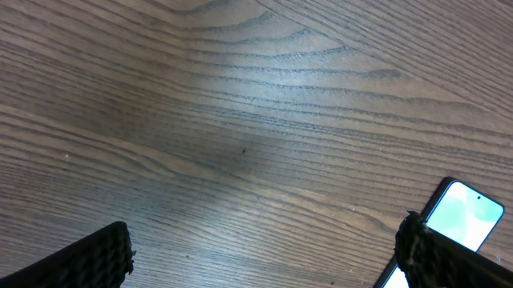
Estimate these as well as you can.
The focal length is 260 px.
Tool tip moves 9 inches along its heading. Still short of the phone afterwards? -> nope
